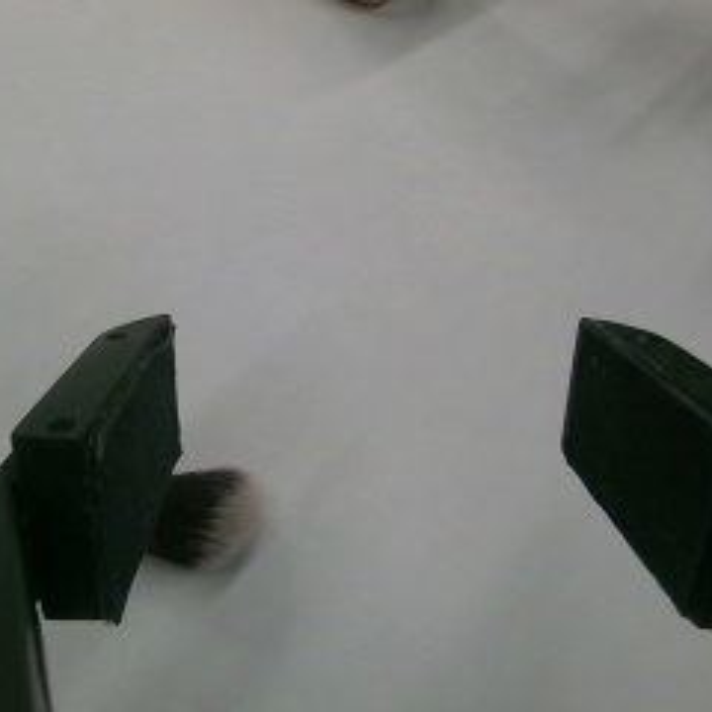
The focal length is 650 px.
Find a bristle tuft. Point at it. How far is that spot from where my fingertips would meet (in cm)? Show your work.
Where the fingertips would meet: pixel (366, 367), depth ≈ 11.2 cm
Bristle tuft: pixel (209, 517), depth ≈ 15.6 cm
Forward = object depth - fingertip depth = 15.6 - 11.2 = 4.4 cm
Right of the fingertips ≈ -3.4 cm
Down from the fingertips ≈ 3.7 cm
Distance = √(forward² + right² + down²) = √(4.4² + (-3.4)² + 3.7²) = 6.7 cm
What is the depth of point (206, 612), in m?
0.162
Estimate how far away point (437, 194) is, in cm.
26.4
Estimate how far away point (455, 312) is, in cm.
23.3
